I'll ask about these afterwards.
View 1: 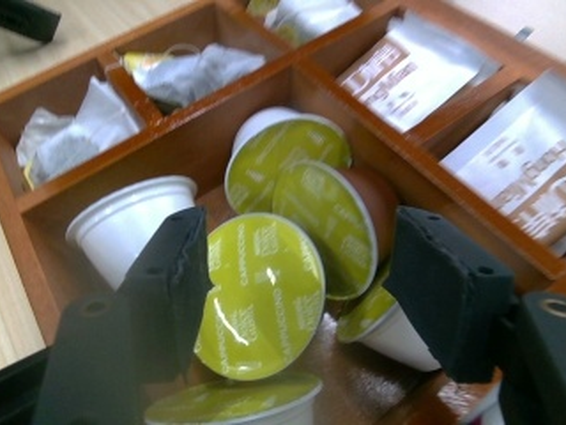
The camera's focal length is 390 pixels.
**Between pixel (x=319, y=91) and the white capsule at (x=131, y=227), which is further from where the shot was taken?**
pixel (x=319, y=91)

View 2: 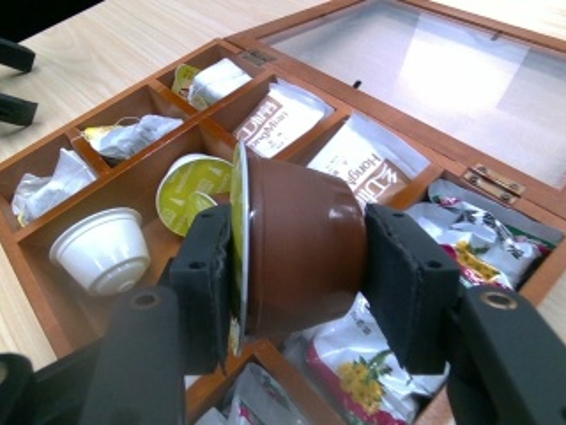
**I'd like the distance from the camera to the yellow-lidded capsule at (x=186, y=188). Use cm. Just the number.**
22.0

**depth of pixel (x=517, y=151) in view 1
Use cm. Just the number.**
14.3

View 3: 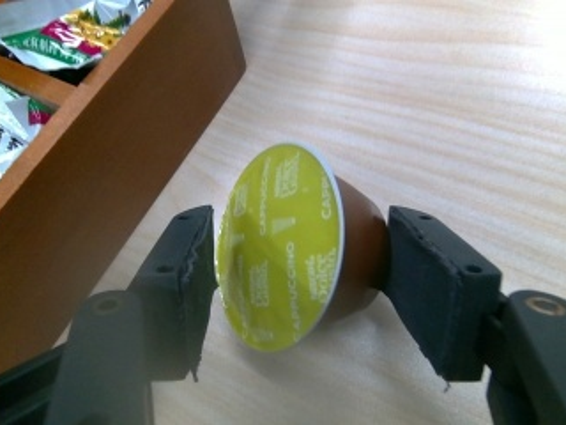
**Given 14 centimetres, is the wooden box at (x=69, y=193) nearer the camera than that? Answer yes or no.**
Yes.

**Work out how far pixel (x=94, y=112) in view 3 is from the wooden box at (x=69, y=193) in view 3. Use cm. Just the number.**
2.5

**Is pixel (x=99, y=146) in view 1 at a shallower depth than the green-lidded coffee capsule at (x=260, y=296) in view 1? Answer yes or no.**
No.

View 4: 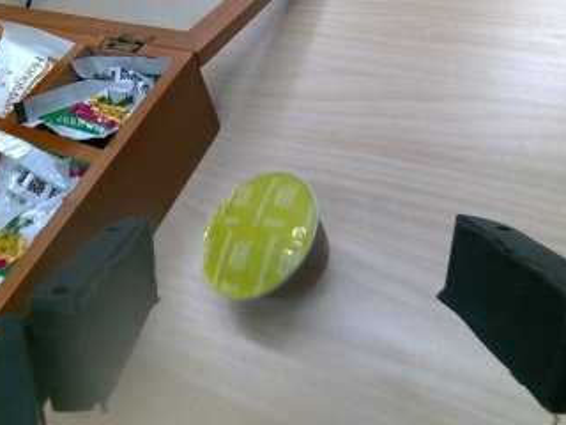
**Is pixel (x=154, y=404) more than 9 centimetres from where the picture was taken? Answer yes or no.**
Yes.

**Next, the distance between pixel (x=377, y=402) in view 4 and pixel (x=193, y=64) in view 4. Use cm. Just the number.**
16.8

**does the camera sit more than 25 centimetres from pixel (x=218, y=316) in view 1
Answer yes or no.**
No.

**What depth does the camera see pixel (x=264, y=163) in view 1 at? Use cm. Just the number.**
15.3

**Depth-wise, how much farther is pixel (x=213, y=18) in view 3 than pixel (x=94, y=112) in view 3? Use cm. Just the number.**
3.1

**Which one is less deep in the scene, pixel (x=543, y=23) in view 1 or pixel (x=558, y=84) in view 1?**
pixel (x=558, y=84) in view 1

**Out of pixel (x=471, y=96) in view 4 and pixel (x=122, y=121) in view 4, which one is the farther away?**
pixel (x=471, y=96) in view 4

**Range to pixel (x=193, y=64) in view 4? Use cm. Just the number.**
18.4

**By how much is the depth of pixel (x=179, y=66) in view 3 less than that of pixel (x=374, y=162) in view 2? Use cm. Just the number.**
8.1

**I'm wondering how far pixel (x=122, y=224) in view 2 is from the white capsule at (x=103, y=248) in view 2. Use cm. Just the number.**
1.8

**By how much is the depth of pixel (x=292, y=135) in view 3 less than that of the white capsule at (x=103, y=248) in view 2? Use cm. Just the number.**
4.4

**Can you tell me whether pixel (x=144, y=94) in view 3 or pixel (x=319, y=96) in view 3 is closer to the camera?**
pixel (x=144, y=94) in view 3

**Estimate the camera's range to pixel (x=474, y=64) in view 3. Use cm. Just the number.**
15.7

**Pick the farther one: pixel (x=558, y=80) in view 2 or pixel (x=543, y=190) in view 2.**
pixel (x=558, y=80) in view 2

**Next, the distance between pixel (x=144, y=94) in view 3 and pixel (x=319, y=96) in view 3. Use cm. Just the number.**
7.2

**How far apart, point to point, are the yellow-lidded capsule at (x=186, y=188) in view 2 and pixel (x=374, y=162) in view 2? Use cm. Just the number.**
10.6

